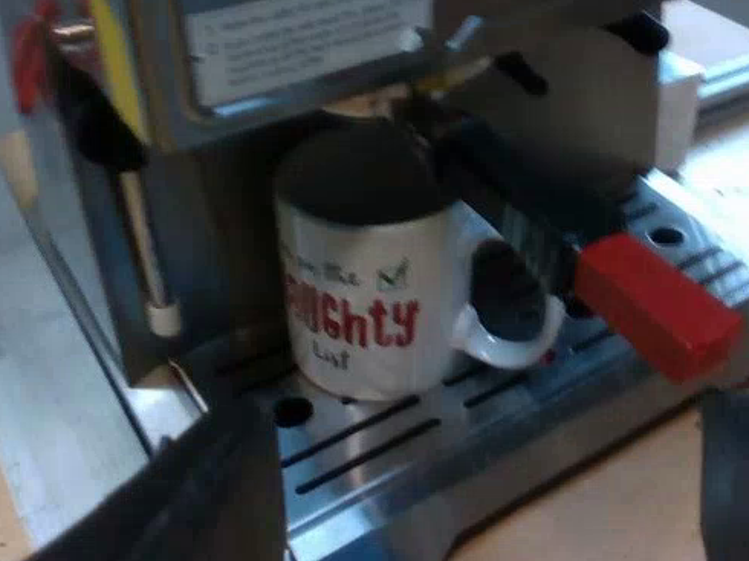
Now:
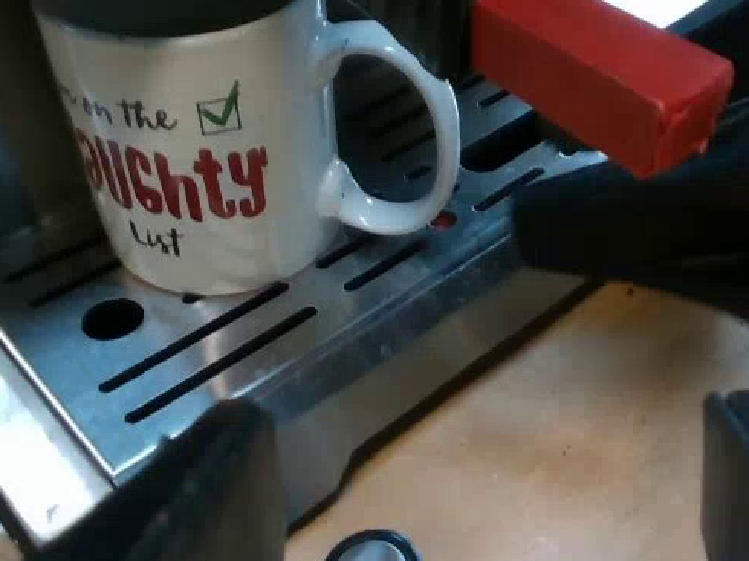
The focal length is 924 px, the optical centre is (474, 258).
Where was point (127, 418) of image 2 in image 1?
[297, 490]
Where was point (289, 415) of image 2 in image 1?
[411, 500]
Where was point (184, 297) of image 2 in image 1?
[342, 399]
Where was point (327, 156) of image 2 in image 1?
[461, 304]
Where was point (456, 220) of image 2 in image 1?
[555, 358]
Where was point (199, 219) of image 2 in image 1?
[364, 345]
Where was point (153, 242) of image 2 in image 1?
[329, 358]
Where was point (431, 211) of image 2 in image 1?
[537, 352]
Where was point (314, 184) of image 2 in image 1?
[450, 325]
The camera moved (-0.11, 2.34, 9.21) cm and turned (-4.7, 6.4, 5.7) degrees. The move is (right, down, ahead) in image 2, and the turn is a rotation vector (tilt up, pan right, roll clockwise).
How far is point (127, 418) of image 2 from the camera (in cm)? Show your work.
In image 1: (297, 490)
Lens distortion: small
Corrected for the turn = (297, 490) rotated by (4.7, -6.4, -5.7) degrees = (212, 438)
Disparity in x = 212 - 127 = 85 px
Pixels from centre = 212 - 474 = -262 px
Depth = (focal length · move right - pixels from centre · move ahead) / disparity = (924 · (-0.11) - (-262) · 9.21) / 85 = (-101.64 - (-2413.02)) / 85 = 2311.38 / 85 = 27.2 cm
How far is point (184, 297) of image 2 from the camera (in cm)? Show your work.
In image 1: (342, 399)
Lens distortion: small
Corrected for the turn = (342, 399) rotated by (4.7, -6.4, -5.7) degrees = (248, 342)
Disparity in x = 248 - 184 = 64 px
Pixels from centre = 248 - 474 = -226 px
Depth = (focal length · move right - pixels from centre · move ahead) / disparity = (924 · (-0.11) - (-226) · 9.21) / 64 = (-101.64 - (-2081.46)) / 64 = 1979.82 / 64 = 30.9 cm
